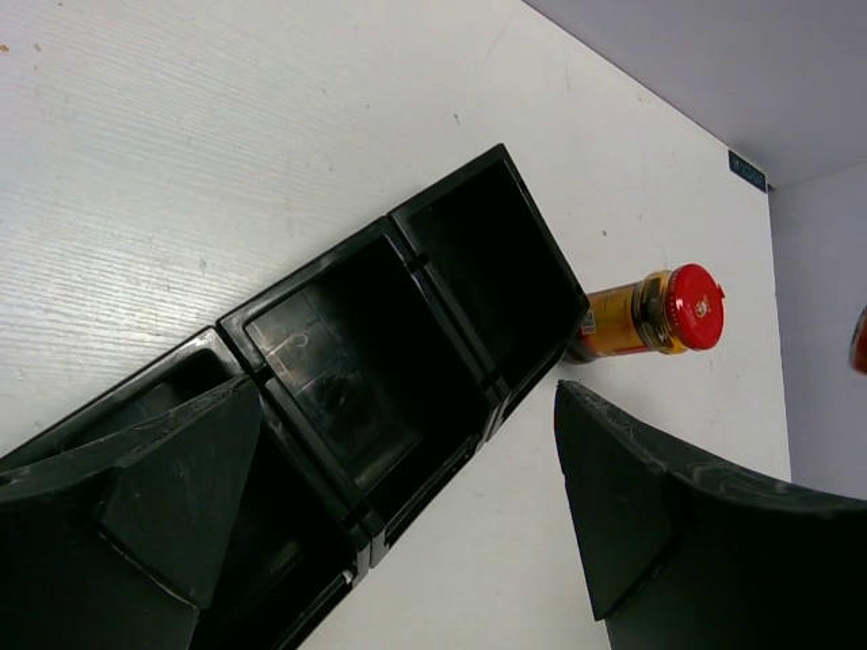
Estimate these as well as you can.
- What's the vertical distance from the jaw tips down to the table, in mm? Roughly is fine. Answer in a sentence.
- I'd estimate 214mm.
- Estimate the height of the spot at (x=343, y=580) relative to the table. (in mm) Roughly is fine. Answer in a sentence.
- It's 49mm up.
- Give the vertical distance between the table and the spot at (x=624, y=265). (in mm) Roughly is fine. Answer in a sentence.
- Its height is 0mm.
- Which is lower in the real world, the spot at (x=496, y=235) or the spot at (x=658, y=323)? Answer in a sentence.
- It's the spot at (x=496, y=235).
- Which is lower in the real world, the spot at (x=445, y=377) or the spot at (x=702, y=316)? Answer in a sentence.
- The spot at (x=445, y=377) is lower.
